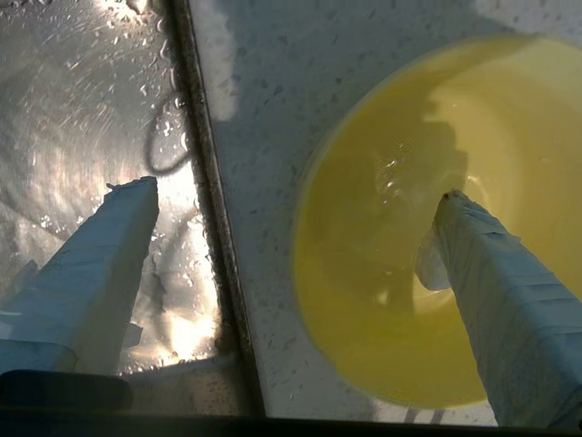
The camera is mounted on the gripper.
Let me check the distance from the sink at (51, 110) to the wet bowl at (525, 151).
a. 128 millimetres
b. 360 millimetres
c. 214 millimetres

b. 360 millimetres

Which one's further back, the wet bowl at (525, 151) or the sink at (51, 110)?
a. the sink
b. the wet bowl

a. the sink

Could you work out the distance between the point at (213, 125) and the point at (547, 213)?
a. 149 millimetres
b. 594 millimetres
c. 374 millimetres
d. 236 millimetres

a. 149 millimetres

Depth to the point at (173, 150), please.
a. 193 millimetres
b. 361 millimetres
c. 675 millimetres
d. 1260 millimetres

b. 361 millimetres

